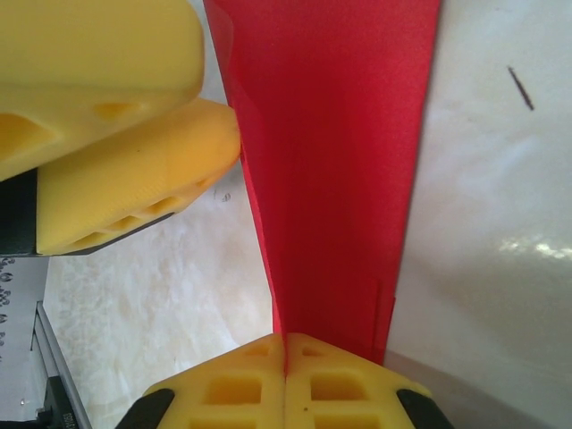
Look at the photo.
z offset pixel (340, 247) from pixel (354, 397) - 0.022 m.
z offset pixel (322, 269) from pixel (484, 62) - 0.023 m.
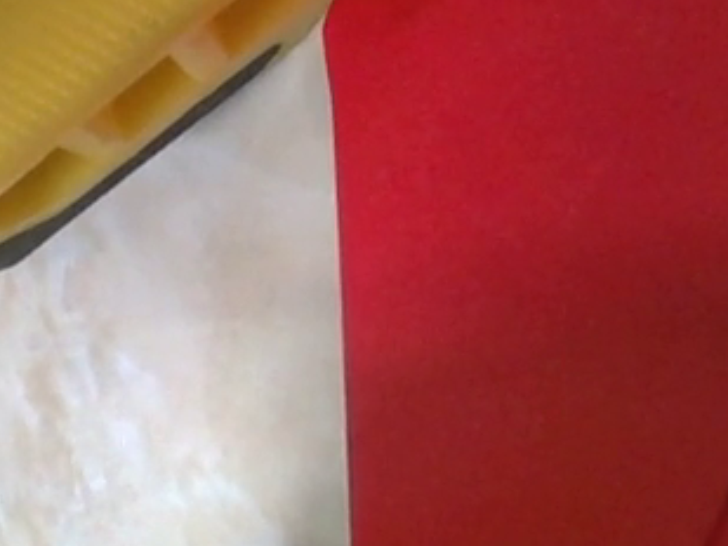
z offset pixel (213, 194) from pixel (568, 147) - 0.034 m.
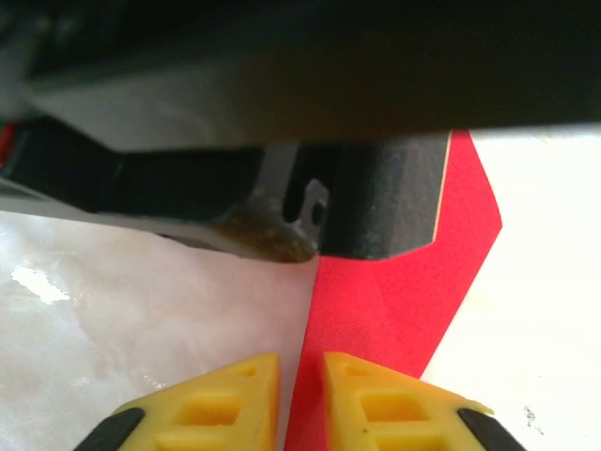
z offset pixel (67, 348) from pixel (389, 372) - 0.037 m.
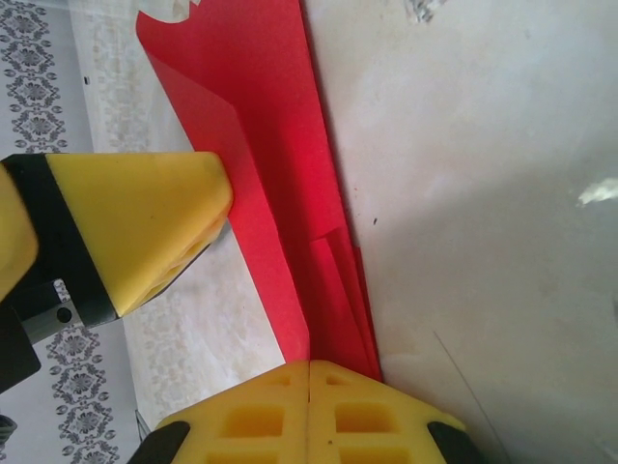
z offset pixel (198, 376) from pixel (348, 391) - 0.145 m.
